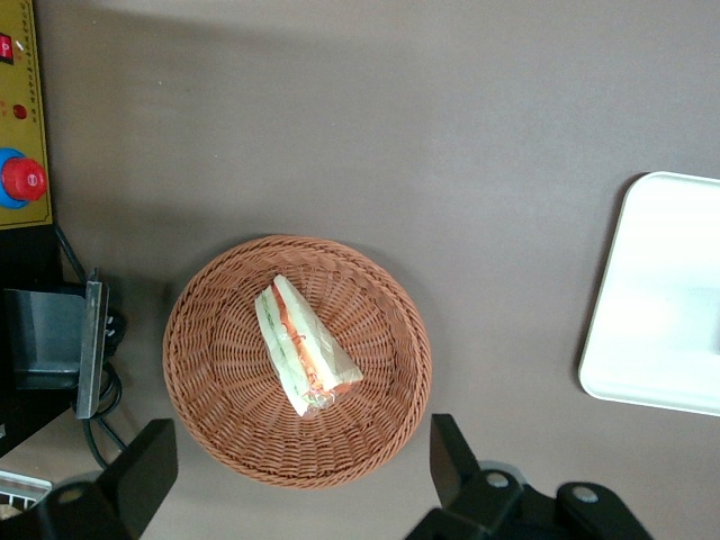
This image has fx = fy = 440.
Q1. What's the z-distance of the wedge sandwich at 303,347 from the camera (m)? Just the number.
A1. 0.420

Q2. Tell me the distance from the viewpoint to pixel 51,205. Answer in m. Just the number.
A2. 0.495

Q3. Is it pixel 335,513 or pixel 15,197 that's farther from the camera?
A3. pixel 335,513

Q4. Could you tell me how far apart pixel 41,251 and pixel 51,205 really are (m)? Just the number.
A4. 0.057

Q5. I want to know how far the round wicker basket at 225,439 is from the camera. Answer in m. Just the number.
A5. 0.509

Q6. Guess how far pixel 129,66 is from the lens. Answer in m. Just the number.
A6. 0.464

